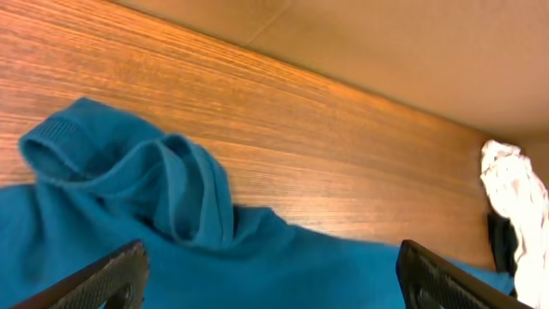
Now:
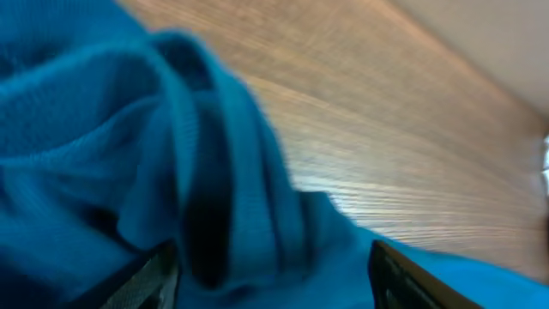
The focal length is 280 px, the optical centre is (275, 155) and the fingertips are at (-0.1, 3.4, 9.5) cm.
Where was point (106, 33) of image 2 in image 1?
[144, 137]
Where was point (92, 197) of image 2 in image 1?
[141, 211]
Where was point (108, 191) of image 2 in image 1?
[148, 210]
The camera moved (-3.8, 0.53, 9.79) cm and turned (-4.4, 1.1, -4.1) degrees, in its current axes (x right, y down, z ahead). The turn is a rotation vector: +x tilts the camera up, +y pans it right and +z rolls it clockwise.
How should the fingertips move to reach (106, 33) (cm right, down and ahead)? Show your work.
Same point in image 1: (144, 137)
Lens distortion: small
Without the rotation = (144, 137) rotated by (4.4, -1.1, 4.1) degrees = (139, 105)
Disparity in y = 105 - 33 = 72 px
Pixels from centre = 105 - 155 = -50 px
Depth = (focal length · move down - pixels from centre · move ahead) / disparity = (280 · 0.53 - (-50) · 9.79) / 72 = (148.4 - (-489.5)) / 72 = 637.9 / 72 = 8.9 cm
Right of the camera = (x - centre x) · depth / focal length = (106 - 275) · 8.9 / 280 = -5.4 cm
Down from the camera = (y - centre y) · depth / focal length = (33 - 155) · 8.9 / 280 = -3.9 cm
Offset = (right, down, depth) - fingertips = (-5.4, -3.9, 8.9) - (-0.1, 3.4, 9.5) = (-5.3, -7.3, -0.6) cm
Is that point where the fingertips would close? no
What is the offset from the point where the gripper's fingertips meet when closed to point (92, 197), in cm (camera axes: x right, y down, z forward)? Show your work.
Same point in image 1: (141, 211)
Lens distortion: small
Without the rotation = (141, 211) rotated by (4.4, -1.1, 4.1) degrees = (133, 180)
Disparity in x = 133 - 92 = 41 px
Pixels from centre = 133 - 275 = -142 px
Depth = (focal length · move right - pixels from centre · move ahead) / disparity = (280 · (-3.8) - (-142) · 9.79) / 41 = (-1064 - (-1390.18)) / 41 = 326.18 / 41 = 8.0 cm
Right of the camera = (x - centre x) · depth / focal length = (92 - 275) · 8.0 / 280 = -5.2 cm
Down from the camera = (y - centre y) · depth / focal length = (197 - 155) · 8.0 / 280 = 1.2 cm
Offset = (right, down, depth) - fingertips = (-5.2, 1.2, 8.0) - (-0.1, 3.4, 9.5) = (-5.1, -2.2, -1.5) cm
Is that point where the fingertips would close? no
